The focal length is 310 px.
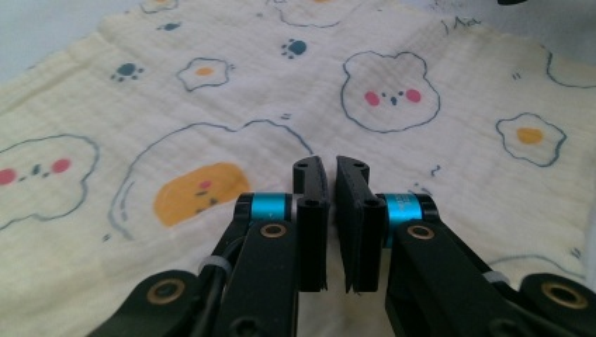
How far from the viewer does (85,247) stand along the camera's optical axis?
123 millimetres

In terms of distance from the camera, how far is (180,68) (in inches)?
7.11

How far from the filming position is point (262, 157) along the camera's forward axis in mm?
143

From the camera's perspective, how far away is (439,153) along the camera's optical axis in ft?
0.464

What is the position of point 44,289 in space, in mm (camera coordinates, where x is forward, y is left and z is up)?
(114, 96, -46)

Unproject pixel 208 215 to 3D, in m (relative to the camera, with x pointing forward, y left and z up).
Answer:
(0.129, 0.038, -0.020)

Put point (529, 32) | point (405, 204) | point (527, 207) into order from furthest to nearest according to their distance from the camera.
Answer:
point (529, 32) → point (527, 207) → point (405, 204)

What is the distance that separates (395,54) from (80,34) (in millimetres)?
206

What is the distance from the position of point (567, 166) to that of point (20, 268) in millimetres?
234

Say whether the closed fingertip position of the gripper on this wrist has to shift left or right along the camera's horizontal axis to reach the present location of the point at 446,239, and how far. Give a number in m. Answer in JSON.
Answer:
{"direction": "right", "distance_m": 0.024}

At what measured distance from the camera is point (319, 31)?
0.643ft

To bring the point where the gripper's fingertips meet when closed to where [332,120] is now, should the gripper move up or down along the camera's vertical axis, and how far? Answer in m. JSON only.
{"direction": "up", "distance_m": 0.032}

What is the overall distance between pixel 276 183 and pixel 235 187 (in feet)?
0.060

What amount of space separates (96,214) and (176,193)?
3.5 centimetres

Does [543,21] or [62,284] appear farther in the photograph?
[543,21]

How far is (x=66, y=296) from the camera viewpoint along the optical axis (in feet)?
0.369

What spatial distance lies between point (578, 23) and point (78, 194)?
0.985 ft

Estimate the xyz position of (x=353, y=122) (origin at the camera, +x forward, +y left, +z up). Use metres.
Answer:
(0.153, -0.028, 0.023)

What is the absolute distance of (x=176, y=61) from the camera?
185 mm

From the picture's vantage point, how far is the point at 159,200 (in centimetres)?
13.3

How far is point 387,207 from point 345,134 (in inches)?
2.88

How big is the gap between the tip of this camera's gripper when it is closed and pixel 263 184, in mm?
33

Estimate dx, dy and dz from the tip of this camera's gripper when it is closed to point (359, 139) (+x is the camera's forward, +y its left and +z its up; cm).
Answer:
(3.4, -2.0, 2.1)

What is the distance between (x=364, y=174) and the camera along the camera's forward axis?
10.0cm

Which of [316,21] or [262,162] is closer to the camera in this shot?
[262,162]

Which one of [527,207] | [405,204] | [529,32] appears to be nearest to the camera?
[405,204]

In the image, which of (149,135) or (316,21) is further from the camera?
(316,21)
